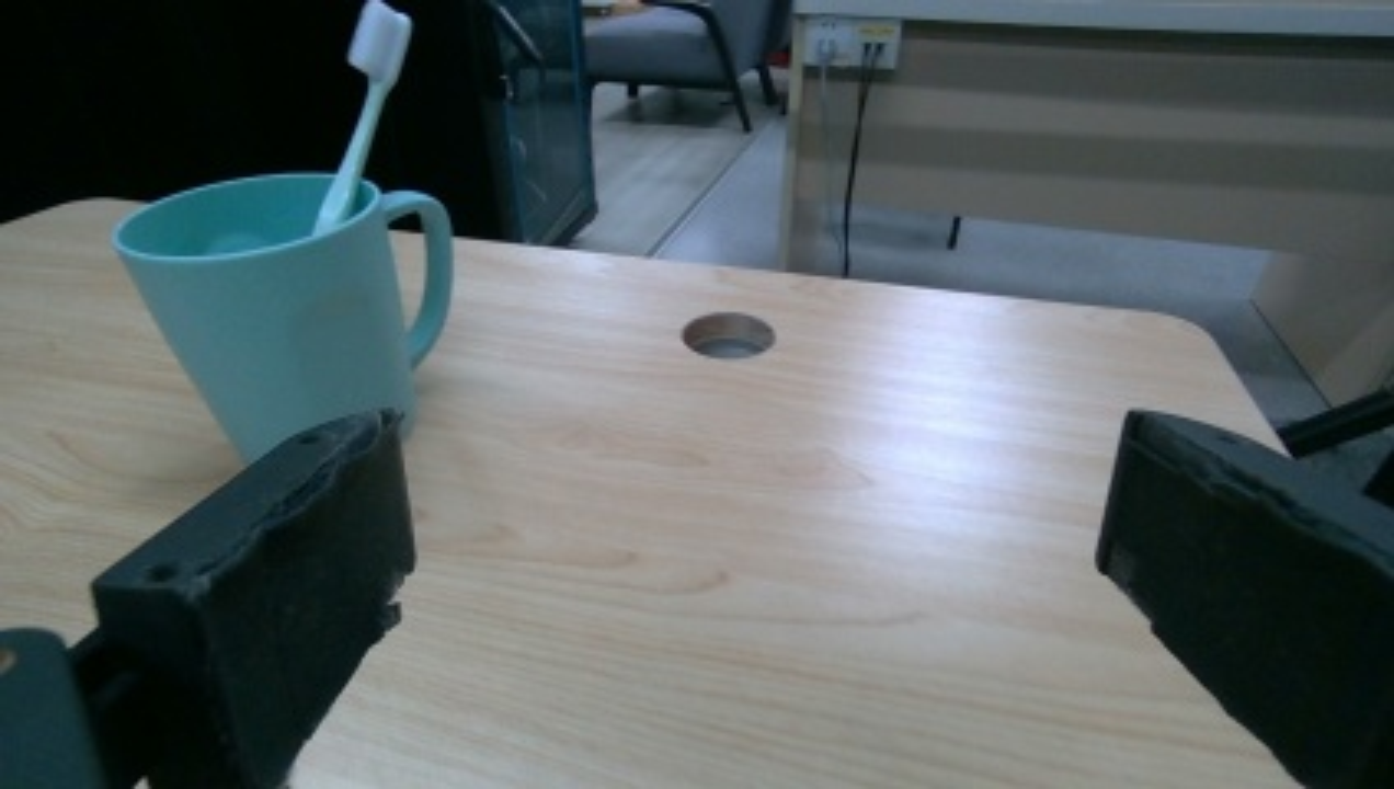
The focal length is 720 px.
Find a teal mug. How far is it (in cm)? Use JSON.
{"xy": [274, 300], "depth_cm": 23.6}
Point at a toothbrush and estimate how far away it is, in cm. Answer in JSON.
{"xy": [376, 47], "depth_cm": 27.1}
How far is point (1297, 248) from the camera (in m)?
1.26
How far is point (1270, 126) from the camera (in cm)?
114.3
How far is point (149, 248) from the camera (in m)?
0.26
